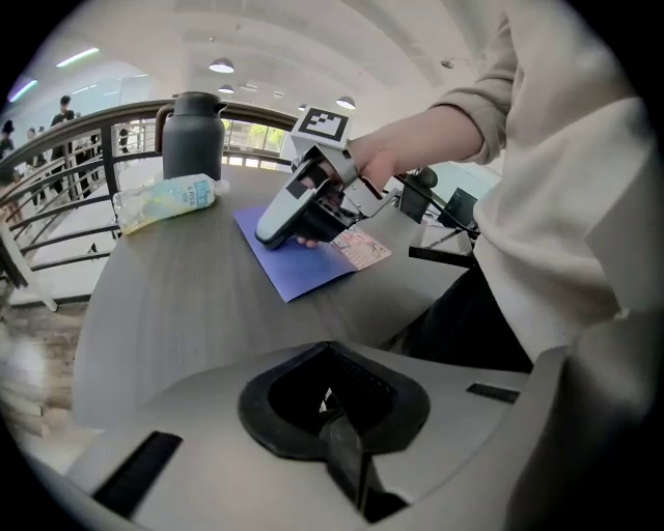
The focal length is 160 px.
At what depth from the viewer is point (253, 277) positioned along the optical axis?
0.185 metres

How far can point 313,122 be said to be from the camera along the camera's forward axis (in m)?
0.138

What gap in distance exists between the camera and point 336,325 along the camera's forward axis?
17.7 centimetres

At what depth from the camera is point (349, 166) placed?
6.19 inches

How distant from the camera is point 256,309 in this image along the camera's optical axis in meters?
0.155

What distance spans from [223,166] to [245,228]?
44.2cm

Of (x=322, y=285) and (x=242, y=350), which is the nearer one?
(x=242, y=350)

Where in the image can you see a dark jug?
(193, 136)

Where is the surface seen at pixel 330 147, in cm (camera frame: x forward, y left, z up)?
(14.5, 0.1, 12.6)

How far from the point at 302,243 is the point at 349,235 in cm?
14.0

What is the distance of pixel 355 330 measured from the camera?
179mm

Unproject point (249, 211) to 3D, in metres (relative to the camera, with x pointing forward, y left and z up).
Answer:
(0.271, 0.156, 0.104)

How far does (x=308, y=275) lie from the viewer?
0.208 meters

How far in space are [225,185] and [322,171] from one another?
0.759 ft

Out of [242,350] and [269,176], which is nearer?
[242,350]

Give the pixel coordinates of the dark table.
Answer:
(157, 312)

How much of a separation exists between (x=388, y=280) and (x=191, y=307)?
293 mm

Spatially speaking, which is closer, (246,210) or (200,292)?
(200,292)

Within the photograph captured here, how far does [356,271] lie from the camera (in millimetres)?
267

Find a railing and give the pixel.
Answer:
(62,197)
